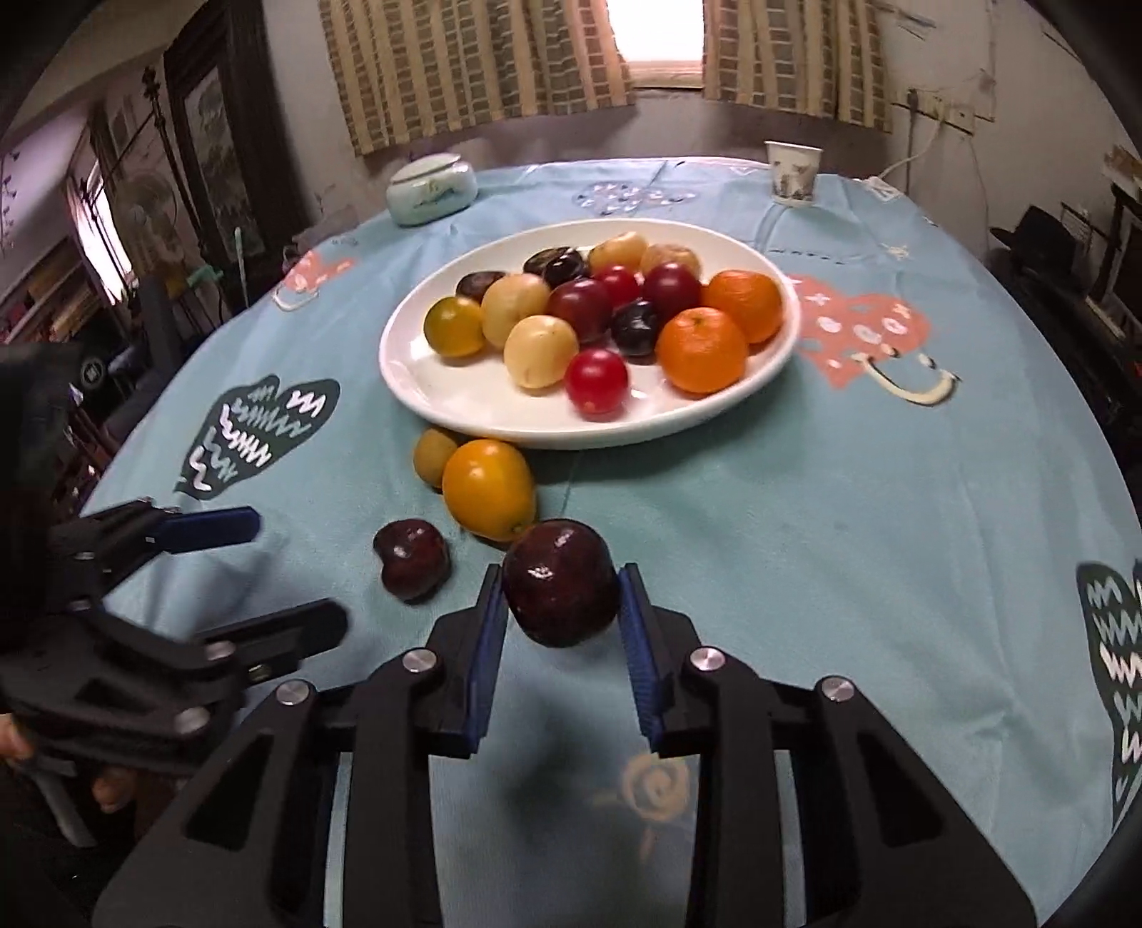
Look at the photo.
Operator: If you cut the photo in half but wanted to keep the white paper cup, which half would you throw away, left or right?
Robot: left
Operator: If a zoomed-in crop is centered on the white paper cup and I want it on the yellow fruit at (489, 487) instead, which way do I slide the crop, left or right?
Robot: left
Operator: Suppose someone insists the yellow fruit at (489, 487) is not farther from the camera than the white paper cup. Are they wrong or right?
Robot: right
